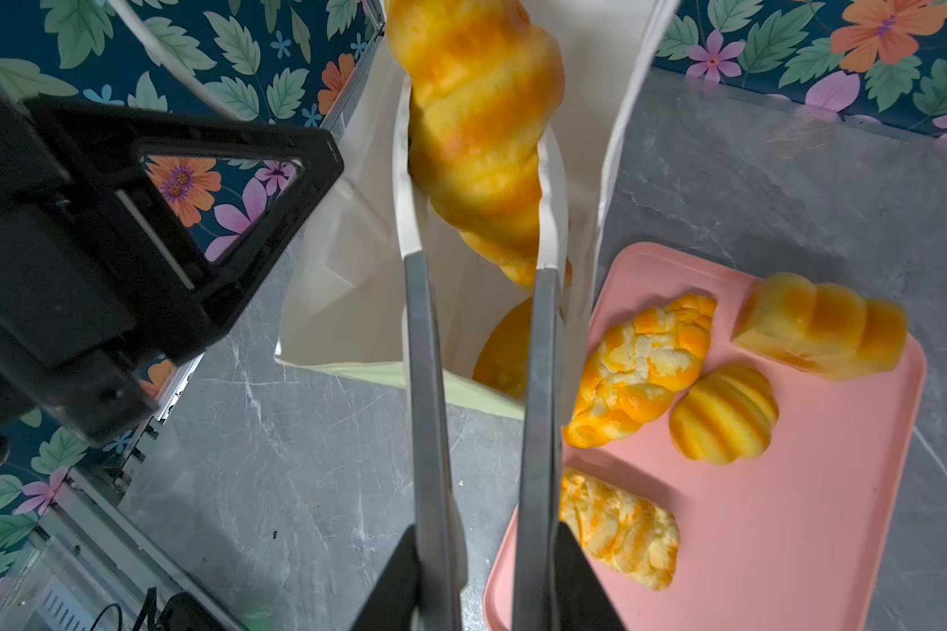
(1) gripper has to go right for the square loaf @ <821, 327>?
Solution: yes
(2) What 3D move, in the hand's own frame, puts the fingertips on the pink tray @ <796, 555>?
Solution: right: 0.260 m, then down: 0.214 m, then forward: 0.135 m
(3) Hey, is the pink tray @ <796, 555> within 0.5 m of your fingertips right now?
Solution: yes
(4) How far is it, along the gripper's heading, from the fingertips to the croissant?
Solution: roughly 0.224 m
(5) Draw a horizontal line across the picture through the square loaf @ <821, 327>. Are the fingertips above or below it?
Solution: below
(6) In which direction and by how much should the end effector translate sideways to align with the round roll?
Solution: right: 0.200 m
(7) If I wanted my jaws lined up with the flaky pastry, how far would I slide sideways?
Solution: right: 0.113 m
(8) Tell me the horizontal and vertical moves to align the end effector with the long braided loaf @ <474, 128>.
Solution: left: 0.002 m, then up: 0.086 m
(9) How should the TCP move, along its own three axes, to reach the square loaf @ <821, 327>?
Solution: right: 0.257 m, then down: 0.042 m, then forward: 0.192 m
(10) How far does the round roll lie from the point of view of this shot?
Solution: roughly 0.315 m
